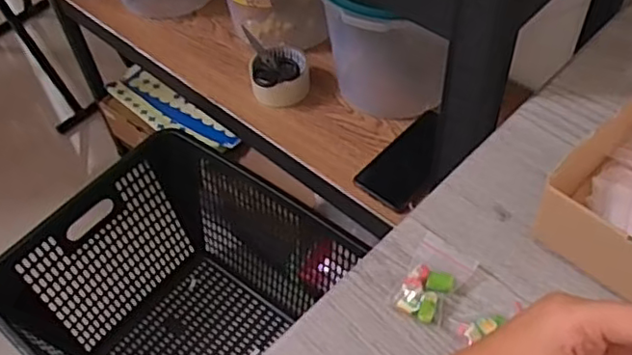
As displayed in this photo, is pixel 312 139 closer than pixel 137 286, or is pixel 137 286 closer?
pixel 312 139

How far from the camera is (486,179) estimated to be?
1.531 ft

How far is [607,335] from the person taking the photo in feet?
0.834

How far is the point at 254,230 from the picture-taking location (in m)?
1.256

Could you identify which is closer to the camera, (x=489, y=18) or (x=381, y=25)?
(x=489, y=18)

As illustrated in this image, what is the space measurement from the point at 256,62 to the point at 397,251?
1.825 feet

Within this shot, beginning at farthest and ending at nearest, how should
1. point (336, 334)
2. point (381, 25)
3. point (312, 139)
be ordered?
point (312, 139) → point (381, 25) → point (336, 334)

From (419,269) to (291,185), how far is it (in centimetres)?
79.0

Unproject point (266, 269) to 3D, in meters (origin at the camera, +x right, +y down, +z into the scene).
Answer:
(-0.104, 0.192, 1.304)

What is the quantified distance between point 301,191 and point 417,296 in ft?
2.507

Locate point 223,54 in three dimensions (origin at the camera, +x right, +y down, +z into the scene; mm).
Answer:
(-154, -205, 1045)

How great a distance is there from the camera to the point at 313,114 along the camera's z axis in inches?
36.17

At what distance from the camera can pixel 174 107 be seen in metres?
1.357

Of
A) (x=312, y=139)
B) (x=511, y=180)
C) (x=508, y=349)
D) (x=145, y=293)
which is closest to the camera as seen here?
(x=508, y=349)

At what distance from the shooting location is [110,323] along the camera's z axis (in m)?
1.249

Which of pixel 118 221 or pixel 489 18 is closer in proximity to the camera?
pixel 489 18

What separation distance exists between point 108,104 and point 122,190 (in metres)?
0.331

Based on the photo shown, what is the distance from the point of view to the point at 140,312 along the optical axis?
127.9 cm

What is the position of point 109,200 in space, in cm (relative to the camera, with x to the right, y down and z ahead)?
(-37.5, 4.1, 113.4)

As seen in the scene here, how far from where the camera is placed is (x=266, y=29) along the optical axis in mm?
1036

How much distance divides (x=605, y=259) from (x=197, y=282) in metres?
1.064

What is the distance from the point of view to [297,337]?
0.400 metres

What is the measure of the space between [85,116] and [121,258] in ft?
2.351
